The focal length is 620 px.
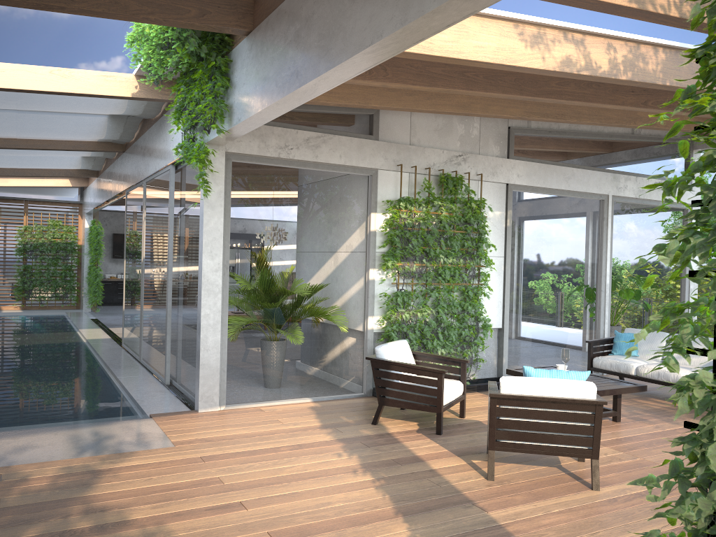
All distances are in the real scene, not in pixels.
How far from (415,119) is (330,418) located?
3.67 metres

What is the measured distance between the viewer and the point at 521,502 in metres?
4.10

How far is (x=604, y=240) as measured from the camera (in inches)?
358

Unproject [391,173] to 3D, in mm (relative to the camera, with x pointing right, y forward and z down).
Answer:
(392, 7327, -1119)

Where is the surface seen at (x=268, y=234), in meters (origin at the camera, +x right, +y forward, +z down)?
(-0.96, 6.63, -0.36)

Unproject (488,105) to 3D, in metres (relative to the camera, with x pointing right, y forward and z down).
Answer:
(1.54, 7.33, -1.93)

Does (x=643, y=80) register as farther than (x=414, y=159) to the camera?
No

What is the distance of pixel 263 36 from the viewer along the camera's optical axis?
4773mm

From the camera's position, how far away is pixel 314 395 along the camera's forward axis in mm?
6930

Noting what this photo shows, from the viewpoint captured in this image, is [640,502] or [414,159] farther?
[414,159]

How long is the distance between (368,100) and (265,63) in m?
2.02

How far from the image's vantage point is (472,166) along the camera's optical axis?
7.87m

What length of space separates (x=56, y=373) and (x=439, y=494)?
6.45m

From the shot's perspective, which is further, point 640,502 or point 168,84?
point 168,84

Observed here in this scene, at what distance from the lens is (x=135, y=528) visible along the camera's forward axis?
355 cm

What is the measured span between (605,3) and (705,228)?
2.71 m

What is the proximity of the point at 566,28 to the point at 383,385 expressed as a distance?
364cm

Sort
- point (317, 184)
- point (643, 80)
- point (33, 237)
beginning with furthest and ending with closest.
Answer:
point (33, 237), point (317, 184), point (643, 80)

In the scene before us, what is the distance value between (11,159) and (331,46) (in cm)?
1136

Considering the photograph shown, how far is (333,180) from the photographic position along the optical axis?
6.99 metres

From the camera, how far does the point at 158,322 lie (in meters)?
8.16

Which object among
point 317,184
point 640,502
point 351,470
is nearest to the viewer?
point 640,502

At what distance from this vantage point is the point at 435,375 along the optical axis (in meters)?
5.68
